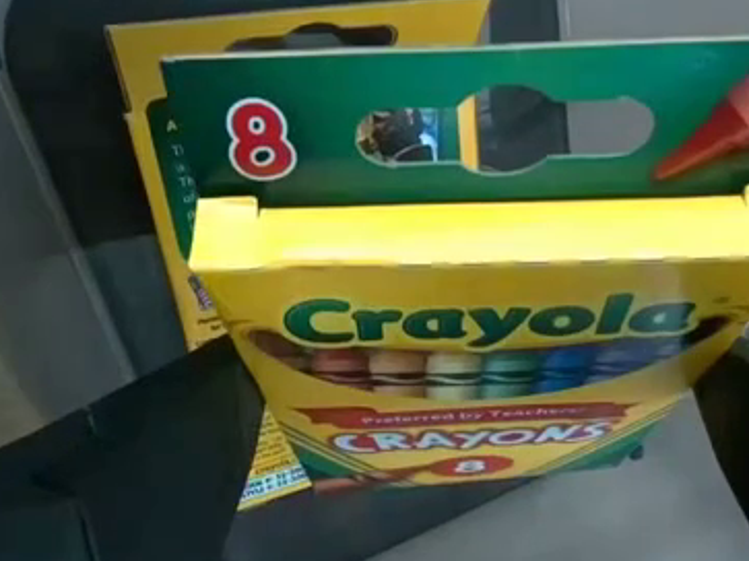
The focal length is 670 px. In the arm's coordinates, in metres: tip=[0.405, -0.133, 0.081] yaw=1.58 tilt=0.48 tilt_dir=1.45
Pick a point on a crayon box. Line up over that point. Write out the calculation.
Crayon box: at (481, 316)
Where the gripper would land: (482, 352)
Offset right in the picture ~ -0.013 m
Offset up in the picture ~ 0.020 m
Picture right, in the arm's axes = (cos(yaw), sin(yaw)) = (cos(1.58), sin(1.58)) = (-0.009, 1.000)
Picture up, in the arm's axes = (-sin(yaw), cos(yaw)) = (-1.000, -0.009)
Move = offset right * picture right + offset up * picture up = -0.013 * (-0.009, 1.000) + 0.020 * (-1.000, -0.009) = (-0.020, -0.013) m
Target = tip + move = (0.405, -0.133) + (-0.020, -0.013) = (0.385, -0.146) m
Distance to move = sqrt((-0.020)**2 + (-0.013)**2) = 0.024 m
Already lined up (within 0.02 m)? 0.024 >= 0.02, so no
